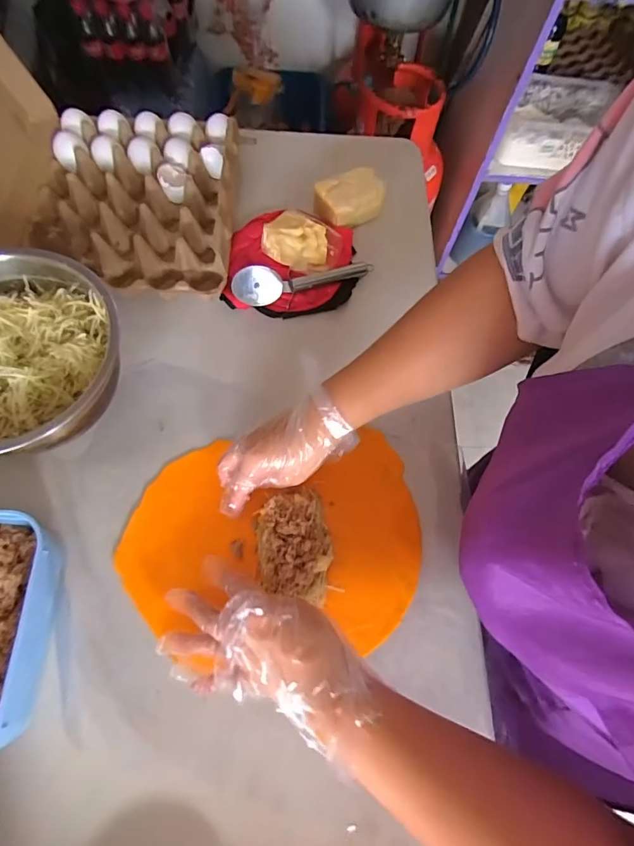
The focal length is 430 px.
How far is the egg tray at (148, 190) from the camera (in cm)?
55.0
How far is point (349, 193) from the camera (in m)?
0.560
